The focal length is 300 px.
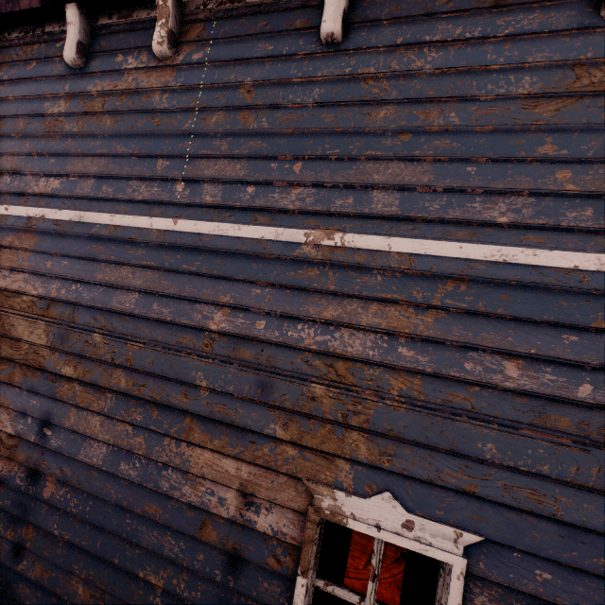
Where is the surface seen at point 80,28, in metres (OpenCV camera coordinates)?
(-2.19, -2.71, 2.99)

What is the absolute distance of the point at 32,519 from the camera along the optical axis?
104 inches

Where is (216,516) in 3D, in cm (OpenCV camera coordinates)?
(-62, 156, 221)

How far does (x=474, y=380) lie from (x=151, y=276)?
100 inches

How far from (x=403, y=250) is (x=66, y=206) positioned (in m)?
3.14

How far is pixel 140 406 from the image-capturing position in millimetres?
2473

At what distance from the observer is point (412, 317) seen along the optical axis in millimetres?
1986

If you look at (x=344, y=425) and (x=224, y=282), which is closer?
(x=344, y=425)

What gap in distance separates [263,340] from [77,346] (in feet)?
5.86

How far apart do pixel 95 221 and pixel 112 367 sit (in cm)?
134

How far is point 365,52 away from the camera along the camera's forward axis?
228 centimetres

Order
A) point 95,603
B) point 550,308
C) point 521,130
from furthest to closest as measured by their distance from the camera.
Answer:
point 95,603 > point 521,130 > point 550,308

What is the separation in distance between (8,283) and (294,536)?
3.53 meters

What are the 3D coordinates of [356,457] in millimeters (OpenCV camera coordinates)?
(355, 1010, 1978)

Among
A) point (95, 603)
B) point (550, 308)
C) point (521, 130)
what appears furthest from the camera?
point (95, 603)

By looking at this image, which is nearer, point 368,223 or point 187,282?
point 368,223

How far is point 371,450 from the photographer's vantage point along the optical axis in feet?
6.45

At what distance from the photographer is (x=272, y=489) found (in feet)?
6.91

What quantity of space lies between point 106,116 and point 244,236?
2008 mm

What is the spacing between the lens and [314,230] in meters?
2.22

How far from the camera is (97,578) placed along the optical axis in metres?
2.40

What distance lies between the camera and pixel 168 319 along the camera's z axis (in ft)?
8.12

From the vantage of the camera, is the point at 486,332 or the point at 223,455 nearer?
the point at 486,332
